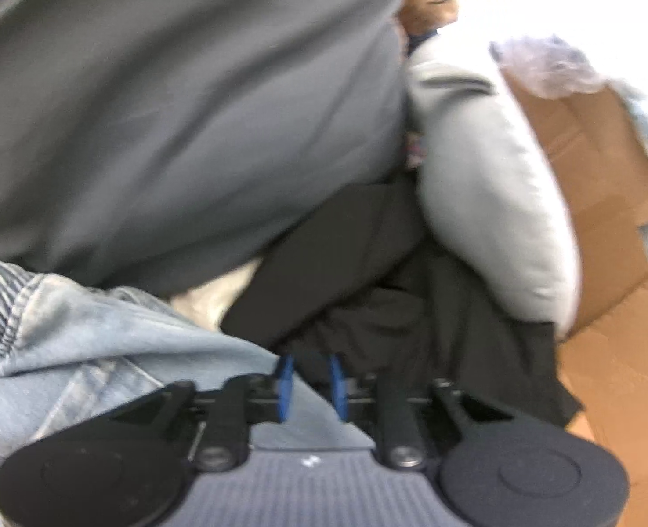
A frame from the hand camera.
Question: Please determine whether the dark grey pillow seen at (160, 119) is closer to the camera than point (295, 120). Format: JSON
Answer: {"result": true}

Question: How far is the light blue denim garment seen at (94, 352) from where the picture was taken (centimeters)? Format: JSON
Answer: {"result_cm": 11.9}

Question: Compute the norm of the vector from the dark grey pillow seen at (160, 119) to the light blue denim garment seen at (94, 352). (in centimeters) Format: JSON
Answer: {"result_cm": 12.1}

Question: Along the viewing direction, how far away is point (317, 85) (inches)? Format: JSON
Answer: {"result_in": 7.3}

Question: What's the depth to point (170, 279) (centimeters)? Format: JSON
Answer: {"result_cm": 20.2}

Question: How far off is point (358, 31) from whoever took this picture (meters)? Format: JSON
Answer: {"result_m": 0.181}

